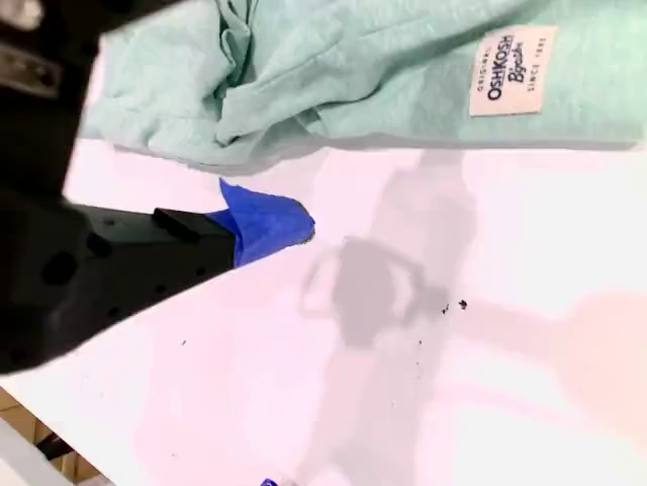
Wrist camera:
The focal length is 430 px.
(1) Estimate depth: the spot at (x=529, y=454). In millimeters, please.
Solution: 164 mm
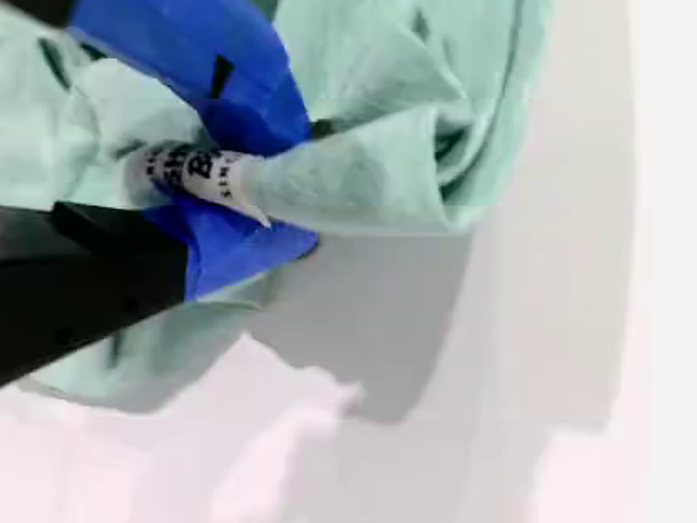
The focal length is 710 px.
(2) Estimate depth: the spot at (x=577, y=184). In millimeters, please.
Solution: 163 mm
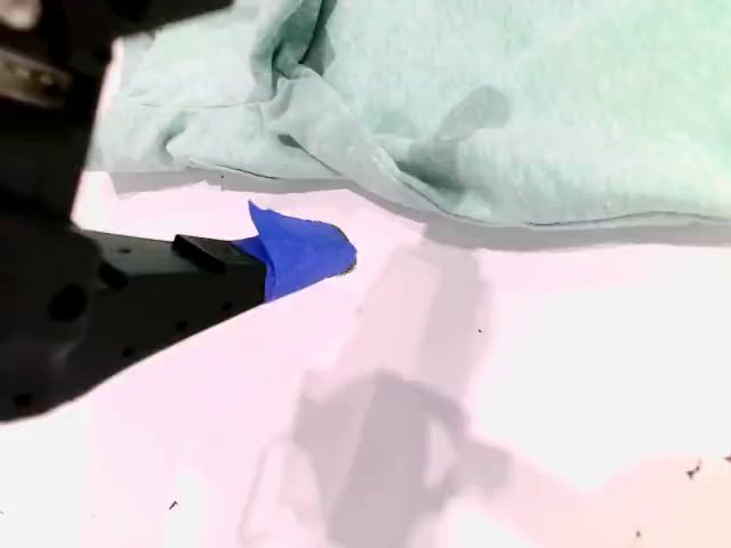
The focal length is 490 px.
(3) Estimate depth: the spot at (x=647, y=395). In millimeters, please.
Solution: 116 mm
